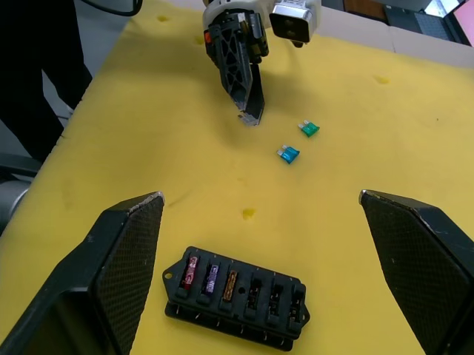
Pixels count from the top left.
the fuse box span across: 1.8 in.
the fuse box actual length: 4.3 in.
